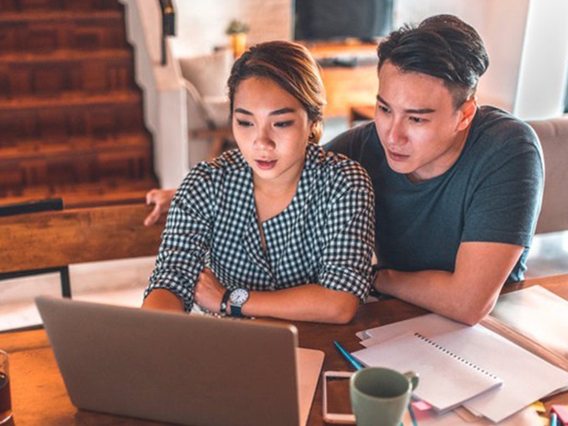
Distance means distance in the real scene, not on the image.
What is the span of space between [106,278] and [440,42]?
2285 mm

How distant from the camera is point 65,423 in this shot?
100 cm

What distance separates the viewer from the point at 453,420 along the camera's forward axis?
1.01 m

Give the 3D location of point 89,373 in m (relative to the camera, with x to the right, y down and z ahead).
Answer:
(-0.28, 0.23, 0.95)

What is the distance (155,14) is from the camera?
148 inches

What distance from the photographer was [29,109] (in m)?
3.59

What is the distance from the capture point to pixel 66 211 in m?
1.57

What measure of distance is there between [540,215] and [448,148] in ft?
4.14

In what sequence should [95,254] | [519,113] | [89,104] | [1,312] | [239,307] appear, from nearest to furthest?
1. [239,307]
2. [95,254]
3. [1,312]
4. [89,104]
5. [519,113]

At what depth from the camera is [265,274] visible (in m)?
1.49

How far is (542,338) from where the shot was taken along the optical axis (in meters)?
1.26

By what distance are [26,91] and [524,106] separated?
3.14m

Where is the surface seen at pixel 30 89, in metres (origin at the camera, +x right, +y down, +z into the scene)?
(-1.46, -0.71, 3.76)

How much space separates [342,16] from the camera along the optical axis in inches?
243

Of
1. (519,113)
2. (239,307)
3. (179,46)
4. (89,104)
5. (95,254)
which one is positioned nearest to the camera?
(239,307)

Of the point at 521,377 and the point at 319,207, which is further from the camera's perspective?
the point at 319,207

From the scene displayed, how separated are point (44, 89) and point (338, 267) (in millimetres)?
2961

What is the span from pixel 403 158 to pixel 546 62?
134 inches

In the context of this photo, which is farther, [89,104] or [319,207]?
[89,104]

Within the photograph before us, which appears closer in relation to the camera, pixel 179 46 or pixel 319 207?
pixel 319 207

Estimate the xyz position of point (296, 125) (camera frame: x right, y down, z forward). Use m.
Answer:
(0.03, -0.18, 1.38)

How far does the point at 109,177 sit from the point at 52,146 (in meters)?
0.36

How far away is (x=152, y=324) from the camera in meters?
0.85
